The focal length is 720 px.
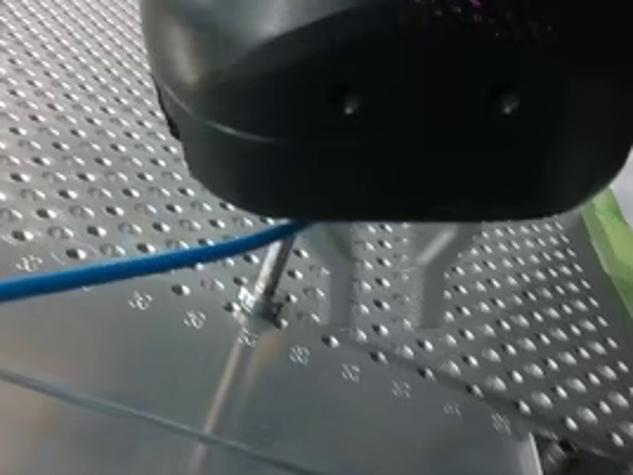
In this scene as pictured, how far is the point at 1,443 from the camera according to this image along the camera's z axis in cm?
18.3

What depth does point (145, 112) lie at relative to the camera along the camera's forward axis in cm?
40.5

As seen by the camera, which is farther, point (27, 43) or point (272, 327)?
point (27, 43)

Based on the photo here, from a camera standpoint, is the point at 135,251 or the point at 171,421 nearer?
the point at 171,421

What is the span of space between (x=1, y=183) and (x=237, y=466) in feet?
0.529

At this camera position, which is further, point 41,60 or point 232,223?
point 41,60

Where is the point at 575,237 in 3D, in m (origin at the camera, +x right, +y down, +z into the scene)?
(0.169, 0.000, 0.468)

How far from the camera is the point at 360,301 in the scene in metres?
0.305

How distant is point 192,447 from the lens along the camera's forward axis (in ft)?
0.666

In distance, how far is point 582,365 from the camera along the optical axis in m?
0.322

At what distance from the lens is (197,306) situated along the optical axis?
26.3 cm

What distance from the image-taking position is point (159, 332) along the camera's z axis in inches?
9.58

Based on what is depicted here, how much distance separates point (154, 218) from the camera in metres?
0.308

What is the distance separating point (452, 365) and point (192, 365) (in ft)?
0.360

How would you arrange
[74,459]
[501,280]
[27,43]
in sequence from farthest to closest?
[27,43], [501,280], [74,459]

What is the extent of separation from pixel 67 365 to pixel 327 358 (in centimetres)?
9.2

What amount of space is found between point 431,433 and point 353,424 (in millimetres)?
30

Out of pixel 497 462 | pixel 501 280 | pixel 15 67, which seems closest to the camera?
pixel 497 462

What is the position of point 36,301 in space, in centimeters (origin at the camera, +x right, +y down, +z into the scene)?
(-9.2, 2.1, 23.7)

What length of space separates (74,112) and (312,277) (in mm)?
160

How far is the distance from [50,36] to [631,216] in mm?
440

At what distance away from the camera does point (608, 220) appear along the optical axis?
522 mm

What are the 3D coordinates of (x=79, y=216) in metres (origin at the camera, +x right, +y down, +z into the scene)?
(-0.096, -0.008, 0.294)
